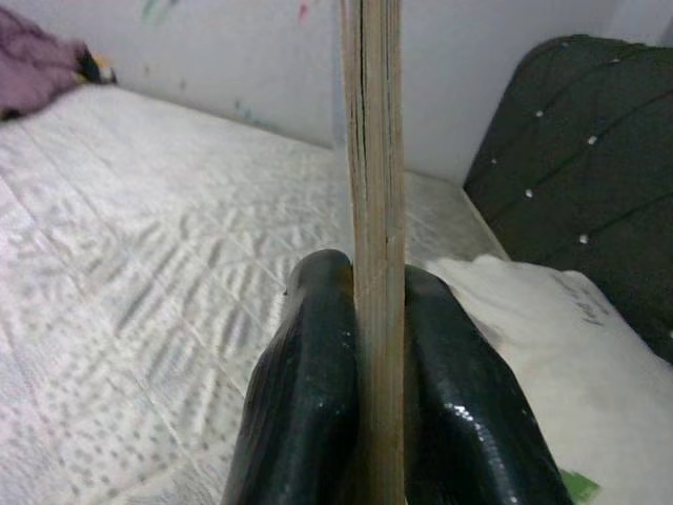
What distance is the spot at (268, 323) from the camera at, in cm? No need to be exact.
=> 67 cm.
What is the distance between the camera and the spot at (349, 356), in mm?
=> 61 mm.
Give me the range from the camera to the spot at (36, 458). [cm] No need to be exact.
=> 42 cm.
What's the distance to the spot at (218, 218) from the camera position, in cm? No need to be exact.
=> 89 cm.
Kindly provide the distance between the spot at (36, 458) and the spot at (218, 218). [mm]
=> 544 mm.
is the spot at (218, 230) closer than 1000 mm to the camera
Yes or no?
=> Yes.
